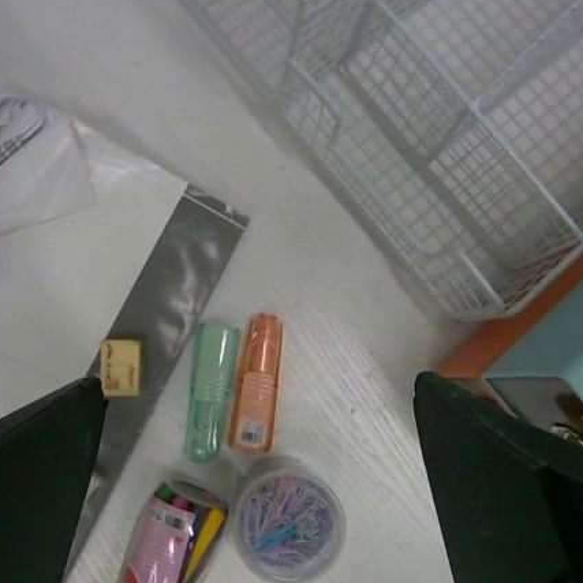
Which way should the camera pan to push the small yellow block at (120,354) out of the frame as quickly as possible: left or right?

right

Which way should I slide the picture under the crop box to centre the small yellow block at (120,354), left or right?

right

